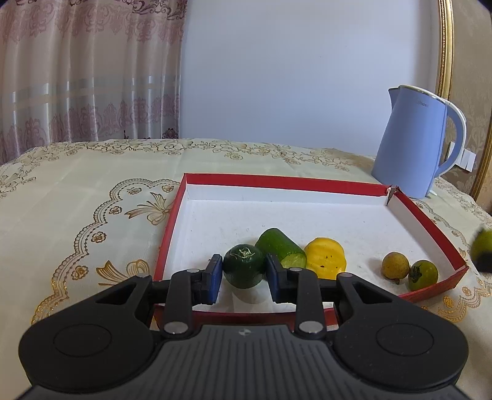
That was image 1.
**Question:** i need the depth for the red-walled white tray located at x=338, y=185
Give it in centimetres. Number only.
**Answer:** 30.5

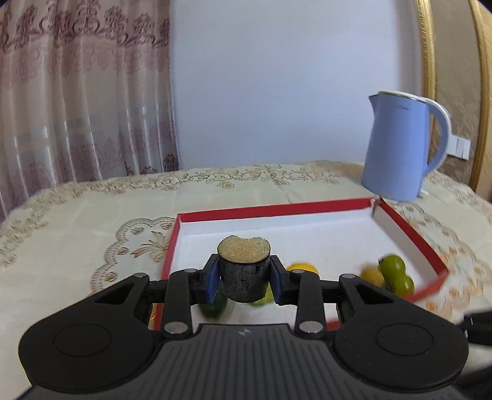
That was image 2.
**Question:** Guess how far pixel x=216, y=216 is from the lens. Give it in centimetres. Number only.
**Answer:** 32.0

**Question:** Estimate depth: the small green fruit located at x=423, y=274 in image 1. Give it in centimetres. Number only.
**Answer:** 16.1

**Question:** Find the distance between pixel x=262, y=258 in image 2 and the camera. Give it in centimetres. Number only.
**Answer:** 13.2

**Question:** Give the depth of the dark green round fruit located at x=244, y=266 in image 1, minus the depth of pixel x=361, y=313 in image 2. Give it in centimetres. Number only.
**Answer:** 8.1

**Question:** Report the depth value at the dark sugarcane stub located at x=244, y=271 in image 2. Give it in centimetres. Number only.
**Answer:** 13.1

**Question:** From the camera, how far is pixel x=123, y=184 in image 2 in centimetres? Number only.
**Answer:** 49.7

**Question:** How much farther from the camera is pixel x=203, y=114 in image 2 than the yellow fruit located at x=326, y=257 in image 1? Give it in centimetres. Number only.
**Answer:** 96.8

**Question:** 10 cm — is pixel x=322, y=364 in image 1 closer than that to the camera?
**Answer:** Yes

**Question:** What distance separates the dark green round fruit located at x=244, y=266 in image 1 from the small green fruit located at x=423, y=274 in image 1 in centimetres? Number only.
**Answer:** 17.3

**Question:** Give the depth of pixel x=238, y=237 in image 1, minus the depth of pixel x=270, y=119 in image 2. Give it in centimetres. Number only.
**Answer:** -83.5

